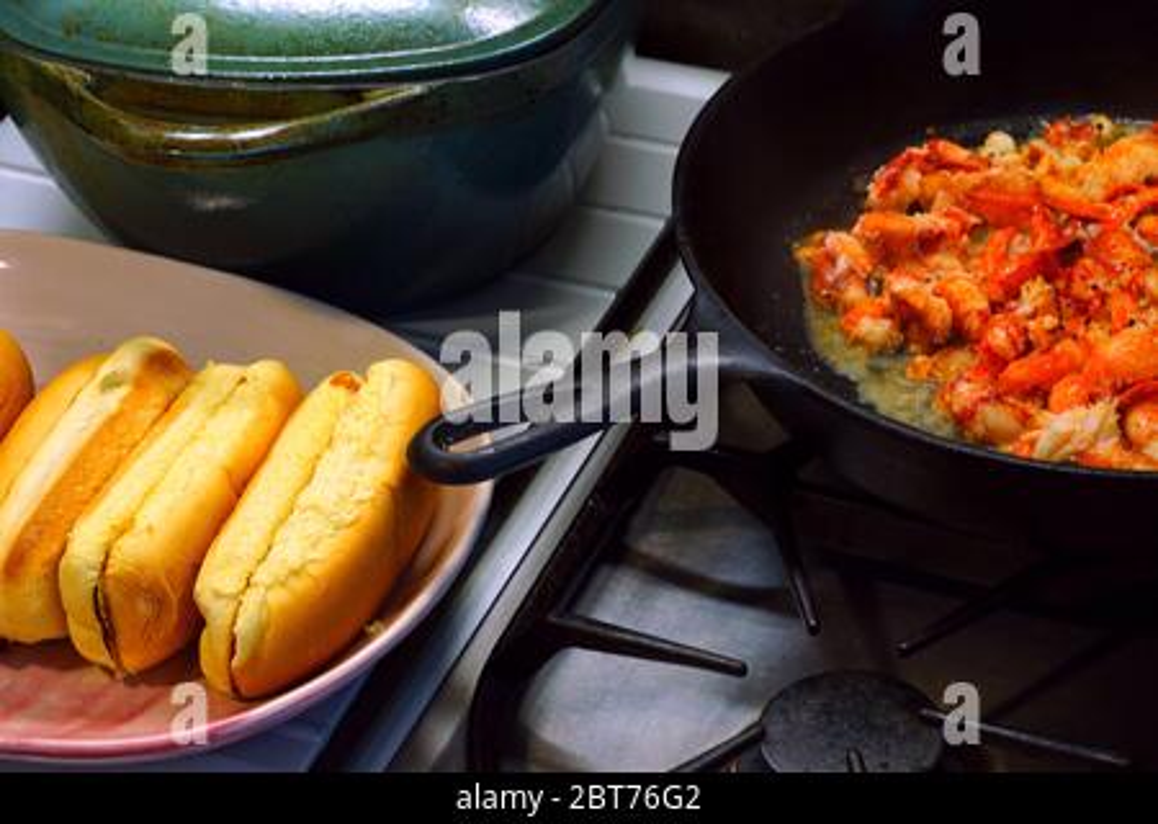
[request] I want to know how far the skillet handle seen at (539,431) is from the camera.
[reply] The camera is 98.9cm from the skillet handle seen at (539,431).
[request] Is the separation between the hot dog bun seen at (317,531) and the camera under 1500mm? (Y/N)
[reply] Y
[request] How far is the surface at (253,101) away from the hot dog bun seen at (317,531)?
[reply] Somewhere around 23.0cm.
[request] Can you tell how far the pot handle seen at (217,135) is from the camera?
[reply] Close to 113.4cm.
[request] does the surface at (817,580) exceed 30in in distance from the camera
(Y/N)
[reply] Y
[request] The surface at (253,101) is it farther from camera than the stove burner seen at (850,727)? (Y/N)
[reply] Y
